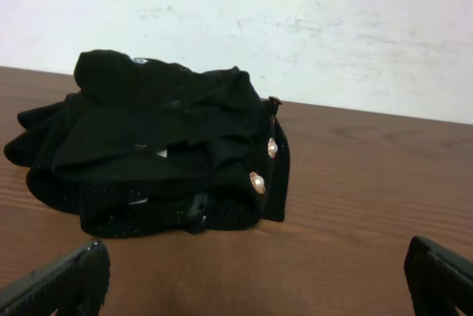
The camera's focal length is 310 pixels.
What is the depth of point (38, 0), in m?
0.53
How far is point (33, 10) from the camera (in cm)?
54.3
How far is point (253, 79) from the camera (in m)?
0.60
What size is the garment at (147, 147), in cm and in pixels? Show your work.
Real size ≈ 33.1 cm
Opposite edges: (22, 134), (288, 163)
Apparent size = √((288 − 22)² + (163 − 134)²) = 268 px
